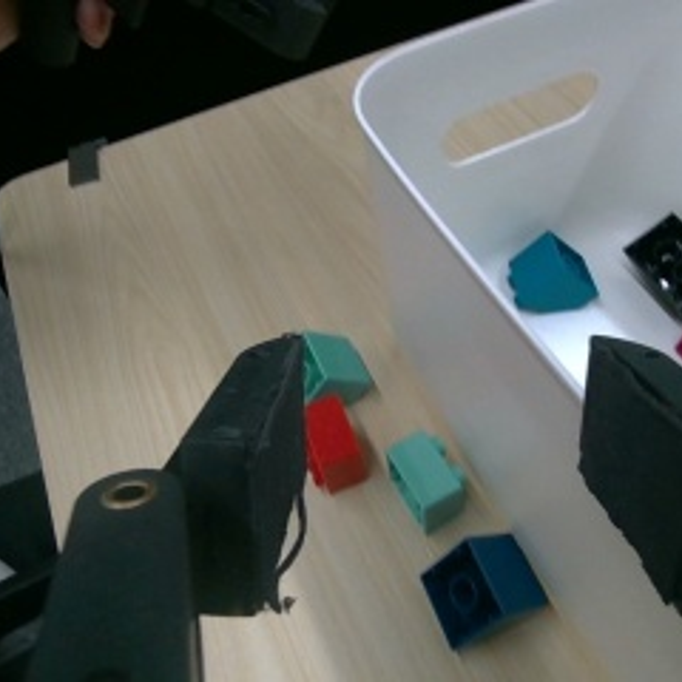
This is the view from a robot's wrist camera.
Determine the physical width of the dark blue brick at (484, 589).
Options: 4 cm | 3 cm | 6 cm | 10 cm
4 cm

How far off is the red brick at (336, 444) from the dark blue brick at (484, 589)?
Options: 2 cm | 1 cm | 4 cm | 8 cm
8 cm

